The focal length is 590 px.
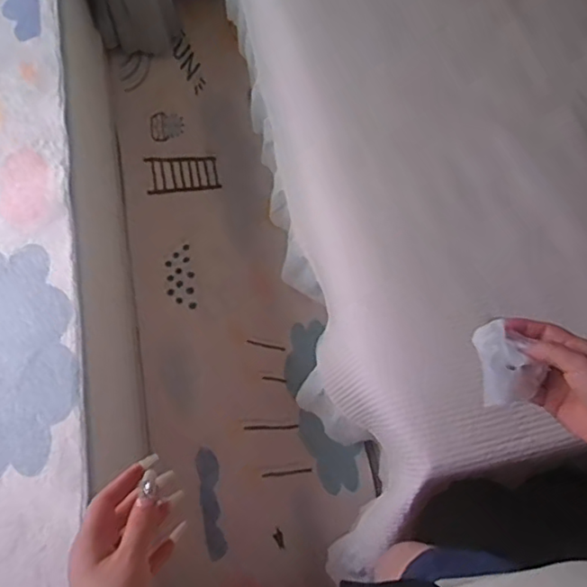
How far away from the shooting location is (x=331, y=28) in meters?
1.395

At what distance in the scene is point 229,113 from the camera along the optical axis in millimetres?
2016

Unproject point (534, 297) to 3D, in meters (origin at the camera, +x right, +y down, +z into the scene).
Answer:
(0.443, 0.007, 1.091)

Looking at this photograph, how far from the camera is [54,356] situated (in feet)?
3.180

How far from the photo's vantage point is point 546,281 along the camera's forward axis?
3.604 feet

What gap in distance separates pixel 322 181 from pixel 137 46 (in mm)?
1243

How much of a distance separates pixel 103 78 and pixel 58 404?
1445 mm

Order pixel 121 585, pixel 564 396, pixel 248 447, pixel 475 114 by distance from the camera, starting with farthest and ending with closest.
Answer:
pixel 248 447 > pixel 475 114 > pixel 564 396 > pixel 121 585

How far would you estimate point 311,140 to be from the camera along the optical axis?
50.67 inches

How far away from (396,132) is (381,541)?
821 millimetres

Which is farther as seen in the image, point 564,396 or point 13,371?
point 13,371

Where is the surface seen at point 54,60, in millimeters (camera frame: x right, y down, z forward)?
(-517, -504, 1284)

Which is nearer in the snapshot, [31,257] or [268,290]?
[31,257]

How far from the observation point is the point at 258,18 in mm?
1643

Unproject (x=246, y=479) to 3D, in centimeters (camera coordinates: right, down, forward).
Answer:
(-11.6, 45.8, 146.2)

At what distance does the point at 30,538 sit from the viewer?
846 millimetres

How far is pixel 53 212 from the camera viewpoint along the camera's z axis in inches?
42.76

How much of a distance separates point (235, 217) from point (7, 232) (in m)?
0.837

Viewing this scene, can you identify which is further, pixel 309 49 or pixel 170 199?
pixel 170 199

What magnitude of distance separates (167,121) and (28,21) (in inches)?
27.99

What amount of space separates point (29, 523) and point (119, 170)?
1.279m

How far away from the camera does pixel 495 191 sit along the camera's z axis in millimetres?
1211

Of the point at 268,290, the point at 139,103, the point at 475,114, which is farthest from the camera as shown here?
the point at 139,103
